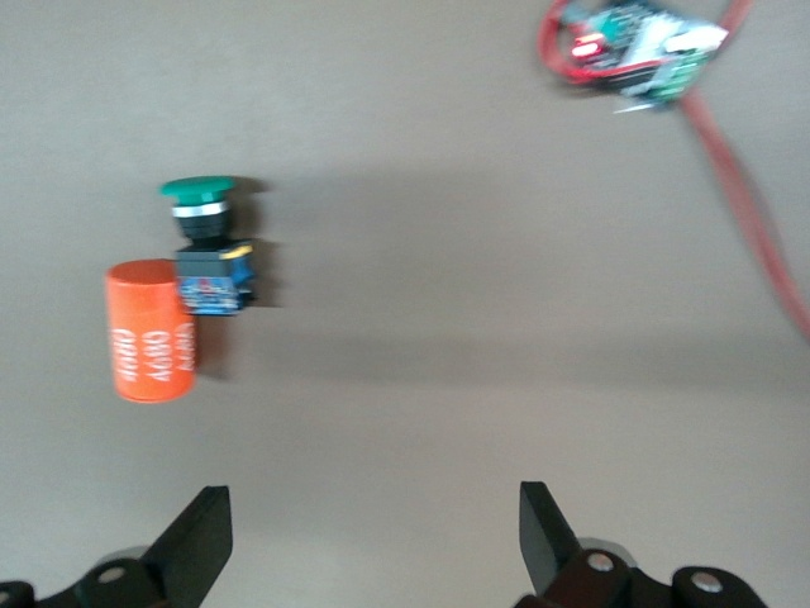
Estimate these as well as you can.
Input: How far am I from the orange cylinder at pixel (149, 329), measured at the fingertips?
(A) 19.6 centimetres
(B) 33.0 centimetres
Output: (A) 19.6 centimetres
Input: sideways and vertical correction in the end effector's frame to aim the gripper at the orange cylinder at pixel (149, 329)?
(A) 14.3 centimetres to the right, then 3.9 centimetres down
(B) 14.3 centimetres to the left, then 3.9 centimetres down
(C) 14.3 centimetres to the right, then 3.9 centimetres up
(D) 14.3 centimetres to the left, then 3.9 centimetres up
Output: (D) 14.3 centimetres to the left, then 3.9 centimetres up
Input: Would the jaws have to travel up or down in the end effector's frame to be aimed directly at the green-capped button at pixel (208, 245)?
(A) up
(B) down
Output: (A) up
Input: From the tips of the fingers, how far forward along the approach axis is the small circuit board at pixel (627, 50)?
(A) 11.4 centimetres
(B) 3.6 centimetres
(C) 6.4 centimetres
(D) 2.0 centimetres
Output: (C) 6.4 centimetres
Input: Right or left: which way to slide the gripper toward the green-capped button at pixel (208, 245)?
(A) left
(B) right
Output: (A) left
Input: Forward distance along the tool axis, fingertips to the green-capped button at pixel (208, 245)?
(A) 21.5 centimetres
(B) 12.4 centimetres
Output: (B) 12.4 centimetres
